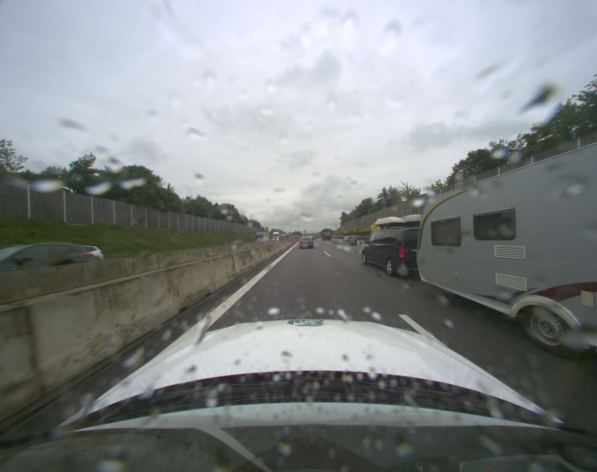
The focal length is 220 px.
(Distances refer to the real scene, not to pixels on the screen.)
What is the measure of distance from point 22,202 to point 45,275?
34891 millimetres

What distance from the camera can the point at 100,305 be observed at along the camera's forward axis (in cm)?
291

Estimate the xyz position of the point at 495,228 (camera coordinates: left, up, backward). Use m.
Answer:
(-3.11, 0.10, -3.61)

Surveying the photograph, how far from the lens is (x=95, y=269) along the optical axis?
713 cm

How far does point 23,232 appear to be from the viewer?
2454cm

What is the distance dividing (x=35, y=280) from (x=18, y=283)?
346mm

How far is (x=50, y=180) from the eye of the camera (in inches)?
1257

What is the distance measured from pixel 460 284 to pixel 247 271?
7667 millimetres

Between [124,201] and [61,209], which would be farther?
[124,201]

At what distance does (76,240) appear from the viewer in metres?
28.4

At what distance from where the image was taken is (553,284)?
9.03 feet

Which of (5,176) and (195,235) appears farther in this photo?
(195,235)

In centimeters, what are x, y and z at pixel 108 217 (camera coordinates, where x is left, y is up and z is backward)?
(3362, 290, -3861)

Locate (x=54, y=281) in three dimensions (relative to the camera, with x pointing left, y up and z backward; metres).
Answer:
(6.60, -1.24, -5.95)

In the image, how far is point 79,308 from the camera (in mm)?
2652

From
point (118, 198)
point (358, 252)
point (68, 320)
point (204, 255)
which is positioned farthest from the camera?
point (118, 198)

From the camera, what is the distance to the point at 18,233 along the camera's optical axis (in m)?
24.0

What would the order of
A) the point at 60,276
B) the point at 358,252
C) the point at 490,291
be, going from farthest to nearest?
the point at 358,252 > the point at 60,276 > the point at 490,291

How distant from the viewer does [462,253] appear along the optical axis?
427 cm

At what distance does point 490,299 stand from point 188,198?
3194 inches

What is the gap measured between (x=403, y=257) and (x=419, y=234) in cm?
84

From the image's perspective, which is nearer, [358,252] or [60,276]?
[60,276]

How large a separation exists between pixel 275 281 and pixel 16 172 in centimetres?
3956
